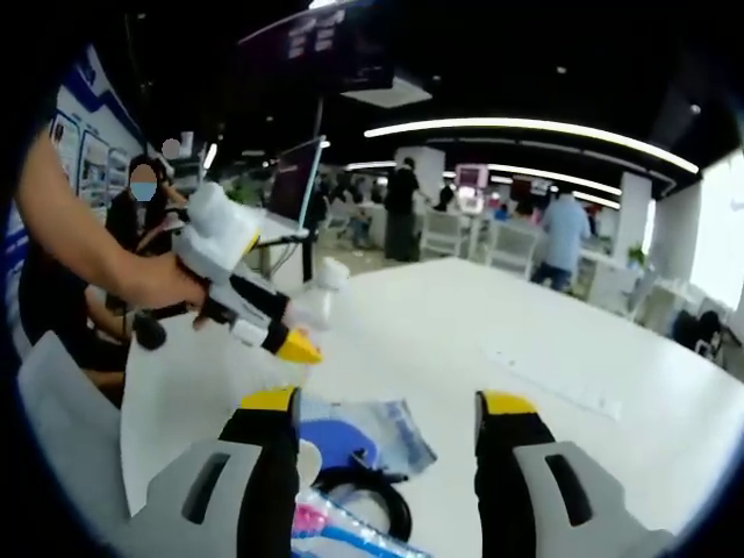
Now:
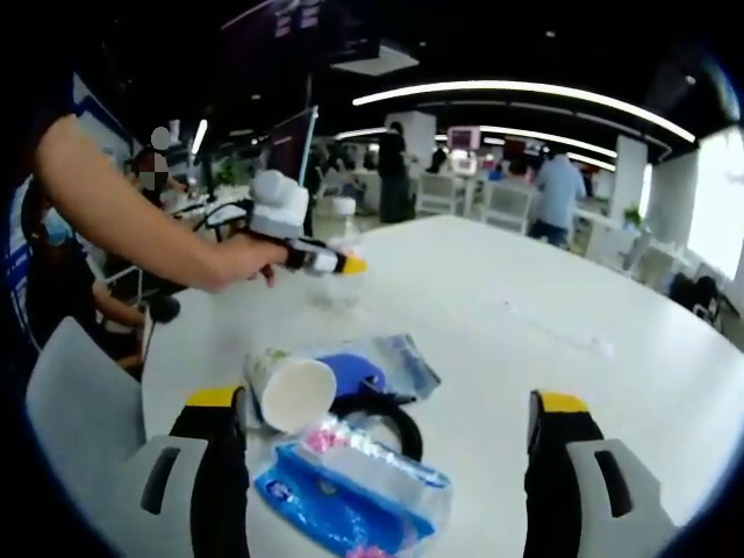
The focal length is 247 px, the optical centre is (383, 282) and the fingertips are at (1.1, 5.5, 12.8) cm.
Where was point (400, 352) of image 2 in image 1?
[395, 423]
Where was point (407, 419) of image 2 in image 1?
[398, 498]
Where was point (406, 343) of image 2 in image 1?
[401, 412]
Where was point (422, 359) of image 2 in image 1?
[418, 433]
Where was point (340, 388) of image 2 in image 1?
[325, 462]
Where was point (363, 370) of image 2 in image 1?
[352, 440]
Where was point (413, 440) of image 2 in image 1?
[402, 521]
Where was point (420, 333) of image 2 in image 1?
[416, 396]
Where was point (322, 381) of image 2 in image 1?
[305, 458]
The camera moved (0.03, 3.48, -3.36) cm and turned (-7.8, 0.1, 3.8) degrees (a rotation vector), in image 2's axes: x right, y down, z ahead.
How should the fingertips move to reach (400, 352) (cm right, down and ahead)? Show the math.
Match in image 1: (395, 423)
Lens distortion: too large to triangulate
Depth: about 29.8 cm
Right of the camera: about 2.1 cm
Down from the camera: about 8.7 cm
From the fingertips = (right, down, depth) - fingertips = (2.1, 8.7, 29.8) - (1.1, 5.5, 12.8) = (1.0, 3.2, 17.0) cm
Between the fingers? no
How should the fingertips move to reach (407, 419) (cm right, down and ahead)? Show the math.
Match in image 1: (398, 498)
Lens distortion: too large to triangulate
Depth: about 21.7 cm
Right of the camera: about 2.4 cm
Down from the camera: about 13.5 cm
From the fingertips = (right, down, depth) - fingertips = (2.4, 13.5, 21.7) - (1.1, 5.5, 12.8) = (1.3, 8.0, 8.9) cm
Between the fingers? no
